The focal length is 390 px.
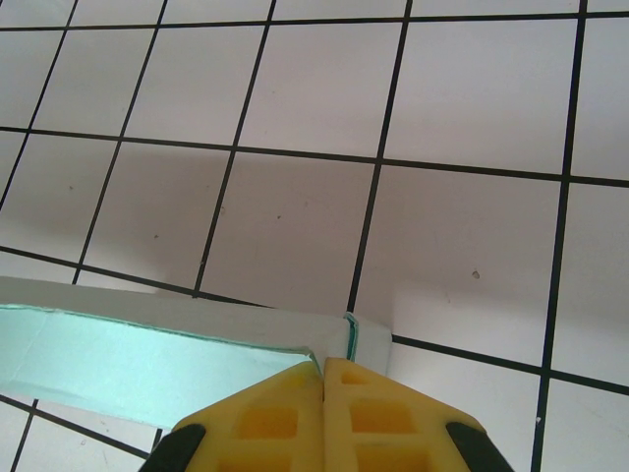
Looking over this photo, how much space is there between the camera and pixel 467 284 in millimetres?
205

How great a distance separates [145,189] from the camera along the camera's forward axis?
0.278 metres

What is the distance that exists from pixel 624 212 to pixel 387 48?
16.5 cm

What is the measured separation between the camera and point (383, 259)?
220mm

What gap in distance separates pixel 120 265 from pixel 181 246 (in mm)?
49

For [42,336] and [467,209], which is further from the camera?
[467,209]

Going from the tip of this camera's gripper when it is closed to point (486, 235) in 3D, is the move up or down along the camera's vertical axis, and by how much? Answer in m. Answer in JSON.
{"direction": "up", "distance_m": 0.037}

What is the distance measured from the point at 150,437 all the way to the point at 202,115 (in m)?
0.215

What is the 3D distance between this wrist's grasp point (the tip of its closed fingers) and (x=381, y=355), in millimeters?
108

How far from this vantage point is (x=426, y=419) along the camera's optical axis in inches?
2.52

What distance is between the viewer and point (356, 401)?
0.071 meters

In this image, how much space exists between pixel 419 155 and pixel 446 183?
0.077 ft

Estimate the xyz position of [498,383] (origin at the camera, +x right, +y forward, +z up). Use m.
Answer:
(0.091, 0.190, -0.071)

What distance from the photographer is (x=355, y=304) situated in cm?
21.8

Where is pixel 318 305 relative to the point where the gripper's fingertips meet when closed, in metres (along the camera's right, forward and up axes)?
(0.001, 0.131, -0.003)

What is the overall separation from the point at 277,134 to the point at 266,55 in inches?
2.53

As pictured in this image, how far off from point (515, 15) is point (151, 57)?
262mm

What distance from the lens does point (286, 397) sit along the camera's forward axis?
7.3cm

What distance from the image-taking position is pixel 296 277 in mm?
232

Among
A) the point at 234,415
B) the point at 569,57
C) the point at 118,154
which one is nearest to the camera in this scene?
the point at 234,415

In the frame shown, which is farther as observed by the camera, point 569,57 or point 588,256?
point 569,57

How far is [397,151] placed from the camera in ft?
0.762

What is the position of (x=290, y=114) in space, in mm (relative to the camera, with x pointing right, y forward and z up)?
(-16, 259, 84)

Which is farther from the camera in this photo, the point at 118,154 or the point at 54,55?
the point at 54,55

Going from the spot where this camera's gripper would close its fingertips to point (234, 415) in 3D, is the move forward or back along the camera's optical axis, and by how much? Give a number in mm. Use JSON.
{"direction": "back", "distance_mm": 26}

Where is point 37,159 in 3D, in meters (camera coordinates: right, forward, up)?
(-0.227, 0.315, 0.066)

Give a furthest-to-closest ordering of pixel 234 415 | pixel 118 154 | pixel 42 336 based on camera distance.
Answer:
pixel 118 154
pixel 42 336
pixel 234 415
